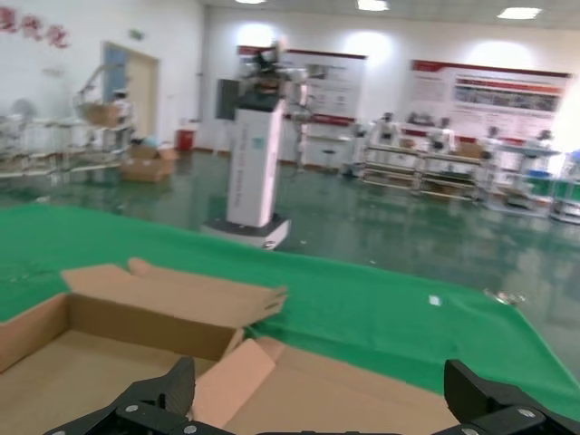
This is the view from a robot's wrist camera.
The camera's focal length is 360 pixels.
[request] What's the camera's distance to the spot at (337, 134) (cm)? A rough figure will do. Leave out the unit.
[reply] 643
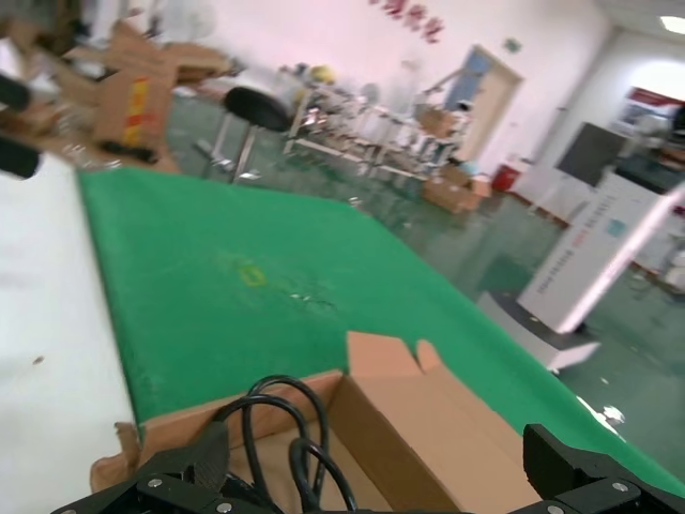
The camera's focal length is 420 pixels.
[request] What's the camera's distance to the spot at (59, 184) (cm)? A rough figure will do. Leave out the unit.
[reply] 56
